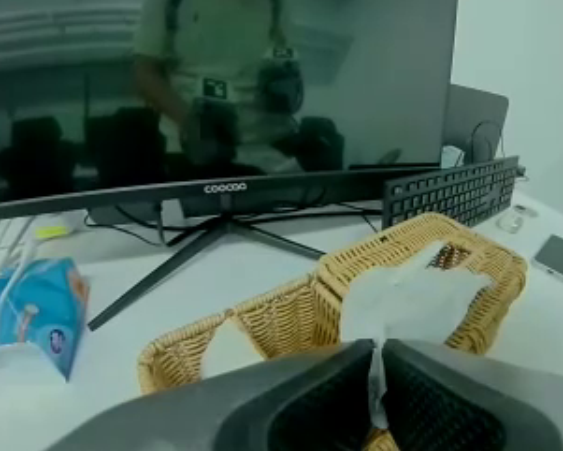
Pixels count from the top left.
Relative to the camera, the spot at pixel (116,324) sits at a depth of 29.1 centimeters.
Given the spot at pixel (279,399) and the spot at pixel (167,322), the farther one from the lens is the spot at pixel (167,322).
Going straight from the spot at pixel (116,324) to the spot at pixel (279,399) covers 28.7 centimeters.
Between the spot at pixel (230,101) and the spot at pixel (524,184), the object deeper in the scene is the spot at pixel (524,184).
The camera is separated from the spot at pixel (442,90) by 32.5 centimeters.
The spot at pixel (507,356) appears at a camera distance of 21.7 centimeters.
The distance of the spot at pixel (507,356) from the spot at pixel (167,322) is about 35.4 centimeters.
